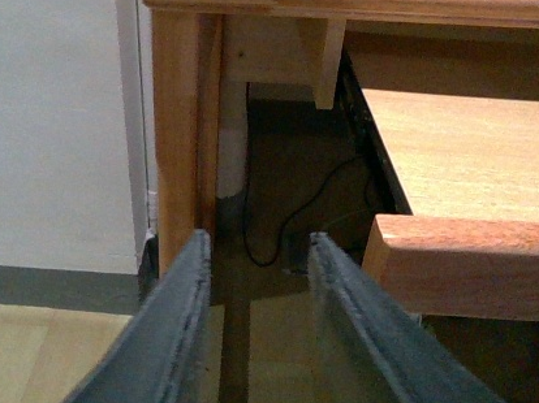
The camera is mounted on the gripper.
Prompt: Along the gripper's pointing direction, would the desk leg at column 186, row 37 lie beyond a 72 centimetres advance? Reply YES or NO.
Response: NO.

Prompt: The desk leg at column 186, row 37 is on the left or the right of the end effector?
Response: Left.

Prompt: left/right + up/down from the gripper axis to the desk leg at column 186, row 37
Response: 2.6 centimetres left; 5.8 centimetres down.

